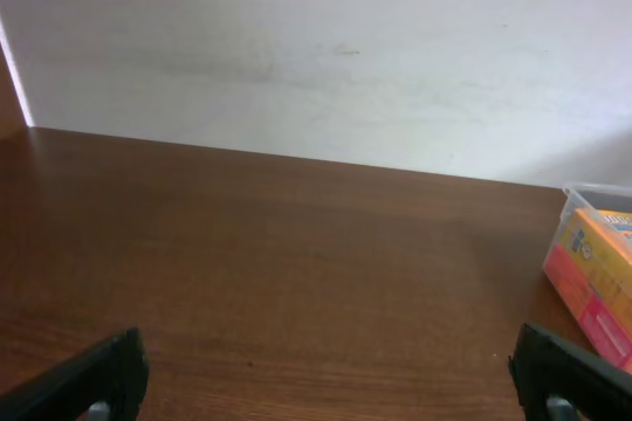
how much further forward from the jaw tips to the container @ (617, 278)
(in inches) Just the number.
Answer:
7.2
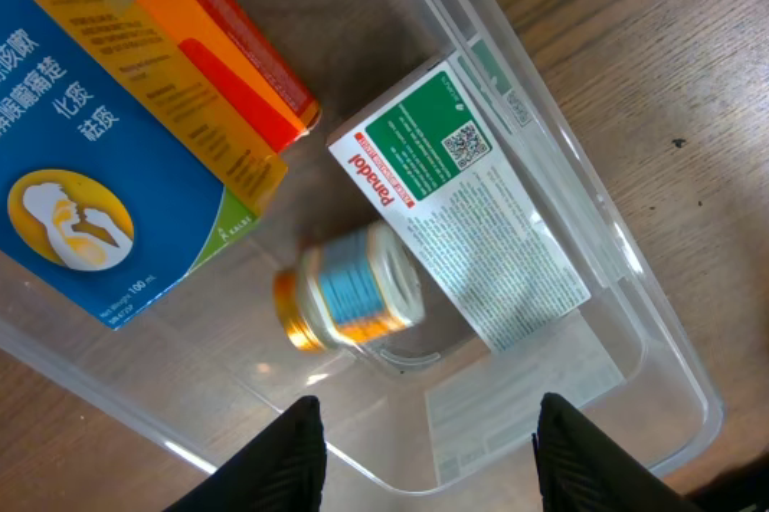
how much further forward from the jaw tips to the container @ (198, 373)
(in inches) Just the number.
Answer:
4.6
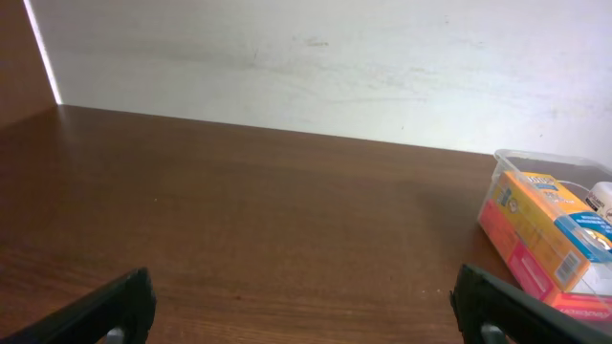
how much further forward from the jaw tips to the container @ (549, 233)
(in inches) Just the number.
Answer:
6.7
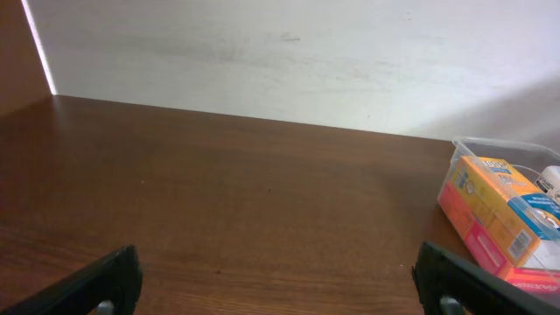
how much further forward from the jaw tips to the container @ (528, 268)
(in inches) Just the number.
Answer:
5.1
